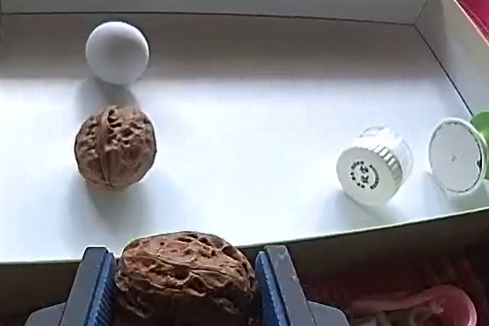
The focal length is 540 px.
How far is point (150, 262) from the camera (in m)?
0.109
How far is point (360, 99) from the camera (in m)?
0.252
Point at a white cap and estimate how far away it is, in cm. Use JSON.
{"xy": [373, 165], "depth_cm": 19.6}
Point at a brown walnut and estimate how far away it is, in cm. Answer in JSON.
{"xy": [186, 294], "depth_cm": 10.4}
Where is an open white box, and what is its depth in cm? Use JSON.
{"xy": [435, 231], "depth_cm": 17.7}
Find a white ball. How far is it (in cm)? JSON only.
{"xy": [116, 51], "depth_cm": 21.4}
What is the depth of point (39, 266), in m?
0.134
